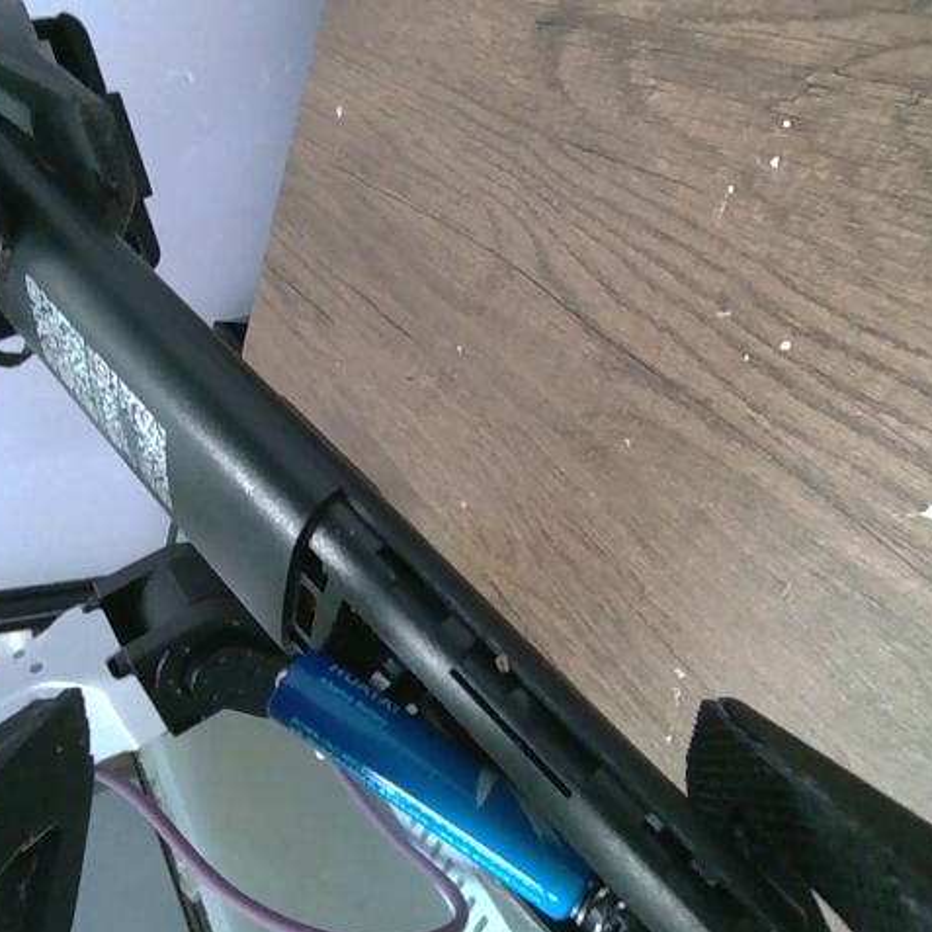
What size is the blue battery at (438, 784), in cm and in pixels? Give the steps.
True size ≈ 4.0 cm
Opposite edges: (283, 674), (587, 890)
Apparent size = √((587 - 283)² + (890 - 674)²) = 373 px
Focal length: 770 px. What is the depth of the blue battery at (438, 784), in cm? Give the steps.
Distance = focal length × true size / apparent size = 770 × 4.0 / 373 = 8.3 cm
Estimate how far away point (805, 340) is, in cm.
24.9
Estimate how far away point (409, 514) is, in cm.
43.4
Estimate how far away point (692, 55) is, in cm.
27.6
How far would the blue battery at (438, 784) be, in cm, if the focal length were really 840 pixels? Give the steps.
Distance = focal length × true size / apparent size = 840 × 4.0 / 373 = 9.0 cm
